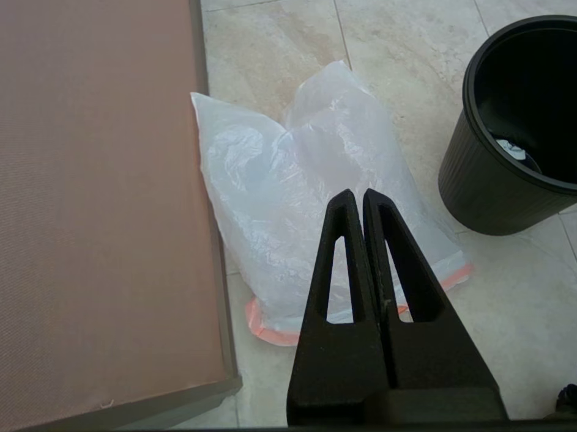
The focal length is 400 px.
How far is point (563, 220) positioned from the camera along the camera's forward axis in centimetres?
66.7

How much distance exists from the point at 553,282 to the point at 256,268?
1.643 feet

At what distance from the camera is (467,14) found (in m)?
0.80

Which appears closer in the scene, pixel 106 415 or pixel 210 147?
pixel 106 415

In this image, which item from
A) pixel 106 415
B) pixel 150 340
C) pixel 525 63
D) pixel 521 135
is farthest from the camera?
pixel 521 135

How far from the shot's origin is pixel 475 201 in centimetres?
57.2

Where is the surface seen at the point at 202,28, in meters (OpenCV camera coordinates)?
(-0.184, -0.406, 0.882)

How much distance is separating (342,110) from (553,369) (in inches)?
21.41

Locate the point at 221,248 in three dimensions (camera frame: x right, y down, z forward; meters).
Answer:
(-0.113, 0.056, 0.694)

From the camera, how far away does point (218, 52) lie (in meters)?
0.86

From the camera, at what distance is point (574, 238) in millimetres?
654

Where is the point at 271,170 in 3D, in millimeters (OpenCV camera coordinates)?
(-27, -76, 665)

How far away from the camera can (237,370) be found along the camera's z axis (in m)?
0.66

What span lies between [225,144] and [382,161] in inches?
9.95

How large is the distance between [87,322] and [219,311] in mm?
301

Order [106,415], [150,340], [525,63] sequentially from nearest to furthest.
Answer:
[106,415]
[150,340]
[525,63]

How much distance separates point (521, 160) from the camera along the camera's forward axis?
0.70 metres

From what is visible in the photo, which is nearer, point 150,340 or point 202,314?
point 150,340

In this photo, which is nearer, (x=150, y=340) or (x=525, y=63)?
(x=150, y=340)

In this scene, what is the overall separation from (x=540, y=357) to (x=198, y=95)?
0.72 m

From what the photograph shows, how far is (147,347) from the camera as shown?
0.41m

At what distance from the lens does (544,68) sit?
1.815 ft

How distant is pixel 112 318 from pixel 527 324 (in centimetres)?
61.2
